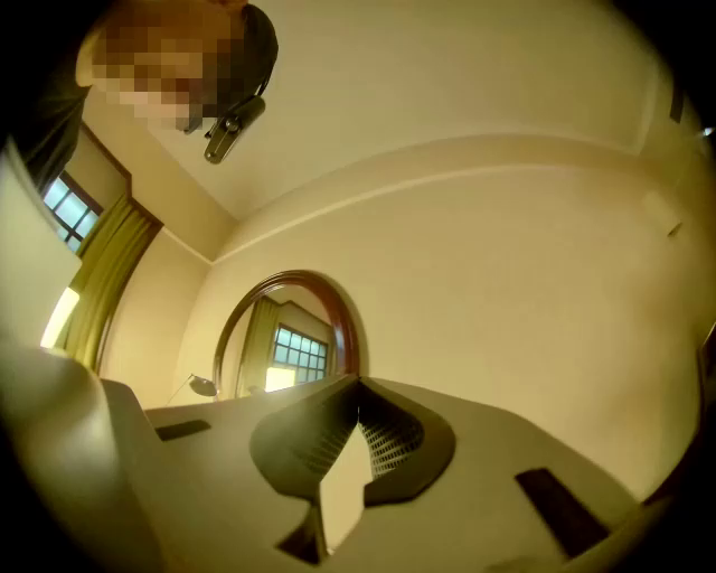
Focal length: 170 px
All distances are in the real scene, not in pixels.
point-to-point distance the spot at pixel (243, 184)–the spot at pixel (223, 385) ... 155.5 cm
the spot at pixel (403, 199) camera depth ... 66.7 cm
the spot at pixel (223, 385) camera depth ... 57.8 cm
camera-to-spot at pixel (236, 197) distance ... 127.7 cm
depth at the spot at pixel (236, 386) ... 54.7 cm
